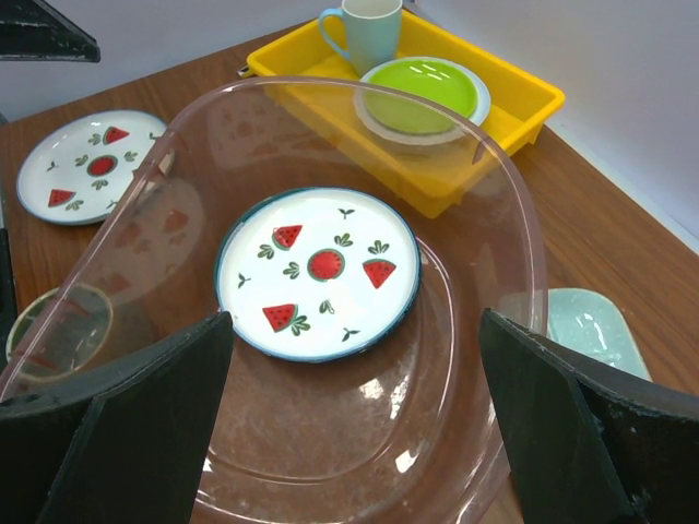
The plate at [319, 266] — how wide is it in reality? -> Around 209 millimeters across.
The yellow tray at [430, 180] is how far from the camera? -> Looks like 442 millimeters.
depth of the plate at [319, 266] -> The depth is 442 millimeters.
